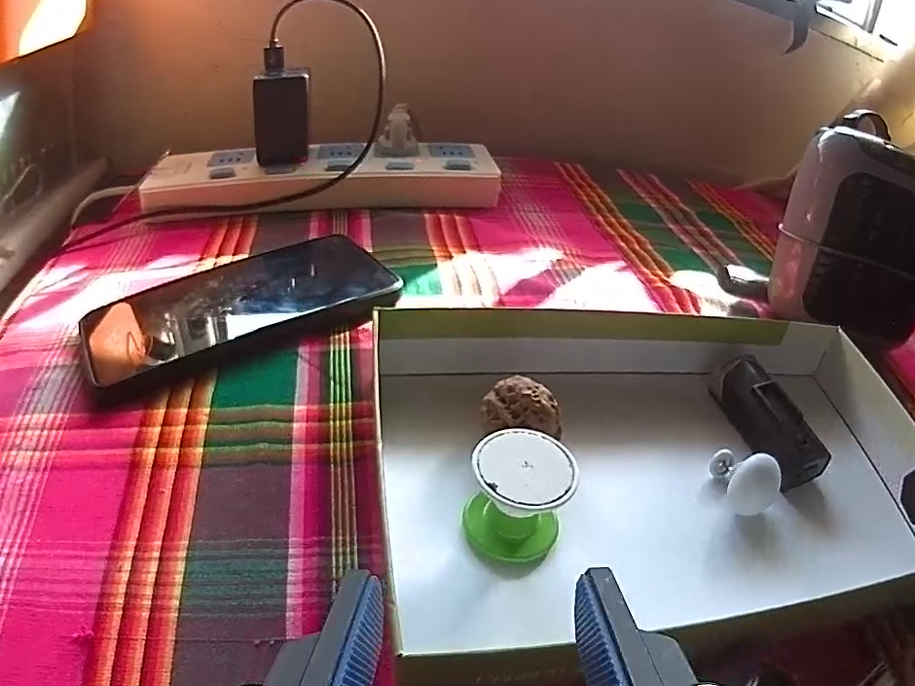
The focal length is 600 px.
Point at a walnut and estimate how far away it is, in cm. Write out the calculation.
Location: (523, 405)
Edge pixels: (482, 400), (561, 409)
Apparent size = sqrt((561 - 482)^2 + (409 - 400)^2) = 80 px
True size: about 2.9 cm
Depth = focal length * true size / apparent size = 600 * 2.9 / 80 = 21.8 cm
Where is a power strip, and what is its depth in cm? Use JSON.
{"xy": [321, 176], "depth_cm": 36.4}
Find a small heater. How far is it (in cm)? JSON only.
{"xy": [866, 234], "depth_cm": 27.8}
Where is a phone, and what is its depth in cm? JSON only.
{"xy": [238, 317], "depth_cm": 26.2}
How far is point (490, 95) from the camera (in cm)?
48.4
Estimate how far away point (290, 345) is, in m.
0.268
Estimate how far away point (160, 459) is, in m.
0.211
